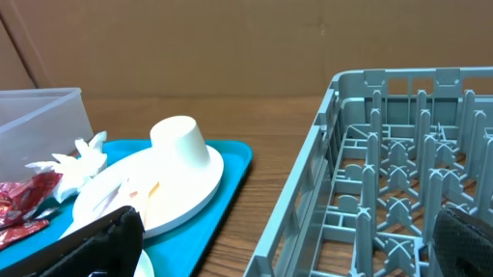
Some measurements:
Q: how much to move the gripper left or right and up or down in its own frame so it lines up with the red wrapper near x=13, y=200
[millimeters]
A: It's 335 mm to the left and 186 mm down in the gripper's frame.
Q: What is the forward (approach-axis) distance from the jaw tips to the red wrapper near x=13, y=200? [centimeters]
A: Approx. 22.2 cm.
